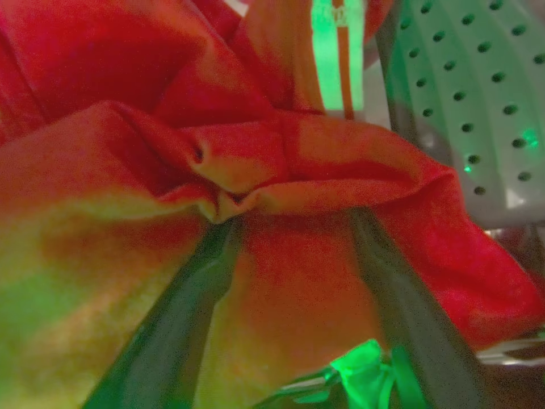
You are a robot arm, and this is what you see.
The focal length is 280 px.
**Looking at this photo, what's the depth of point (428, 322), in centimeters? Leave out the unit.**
6.1

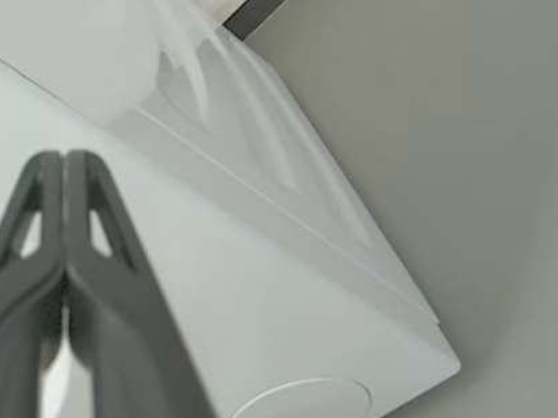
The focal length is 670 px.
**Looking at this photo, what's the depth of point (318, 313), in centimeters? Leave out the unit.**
49.1

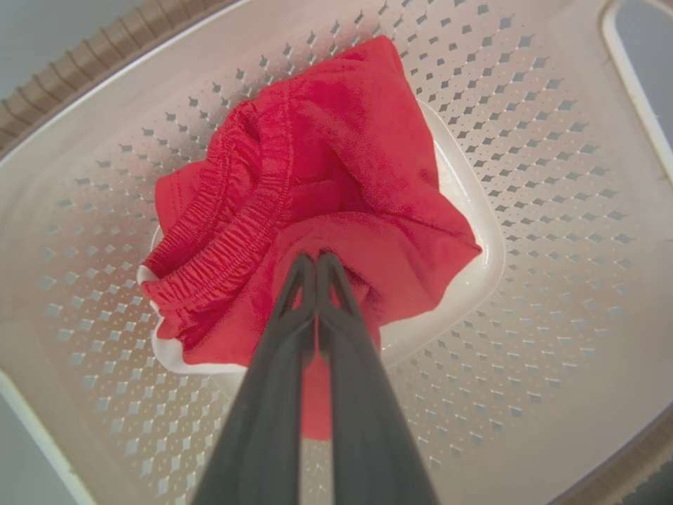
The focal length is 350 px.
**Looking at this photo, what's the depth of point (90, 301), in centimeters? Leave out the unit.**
16.5

